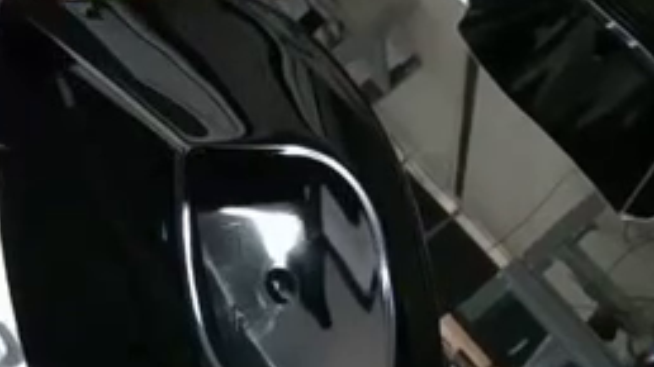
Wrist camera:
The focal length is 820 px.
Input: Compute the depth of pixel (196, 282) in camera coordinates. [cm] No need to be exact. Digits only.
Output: 13
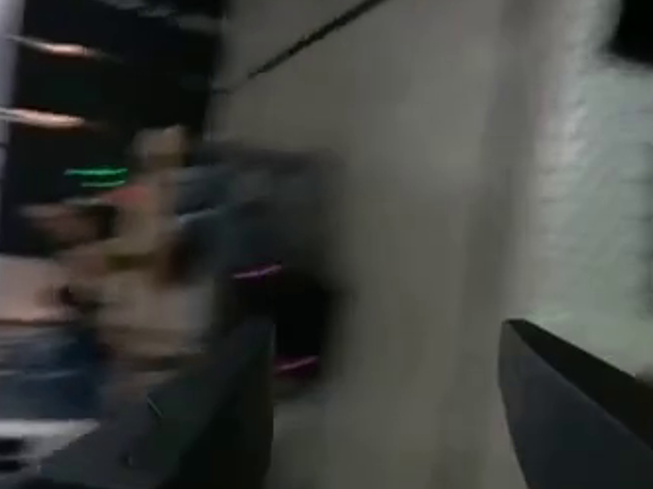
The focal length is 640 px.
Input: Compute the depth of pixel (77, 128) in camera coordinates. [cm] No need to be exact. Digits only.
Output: 397
